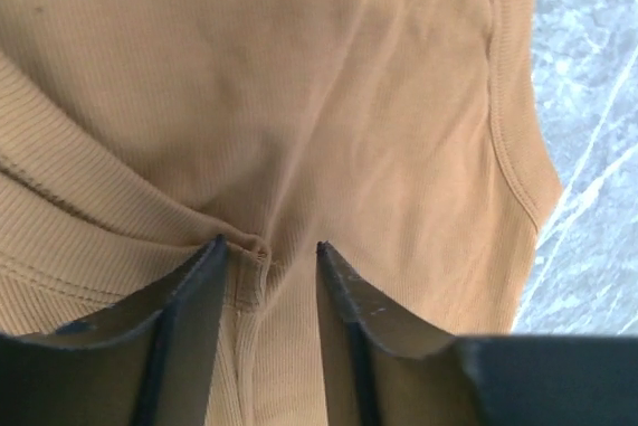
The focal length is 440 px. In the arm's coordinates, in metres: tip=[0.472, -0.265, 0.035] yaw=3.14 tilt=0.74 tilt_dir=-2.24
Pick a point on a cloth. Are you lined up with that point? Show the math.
Cloth: pixel (151, 90)
Where the gripper would land if lowered vertically: (253, 236)
Error right in the picture ≈ -0.031 m
Error up in the picture ≈ 0.053 m
Picture right, in the arm's axes = (cos(yaw), sin(yaw)) = (cos(3.14), sin(3.14)) = (-1.000, 0.002)
Picture up, in the arm's axes = (-sin(yaw), cos(yaw)) = (-0.002, -1.000)
Move = error right × picture right + error up × picture up = -0.031 × (-1.000, 0.002) + 0.053 × (-0.002, -1.000) = (0.031, -0.053) m
Goal = tip + move = (0.472, -0.265) + (0.031, -0.053) = (0.503, -0.318) m
Distance to move = √(0.031² + (-0.053)²) = 0.061 m
Lined up (within 0.02 m)? 0.061 ≥ 0.02, so no
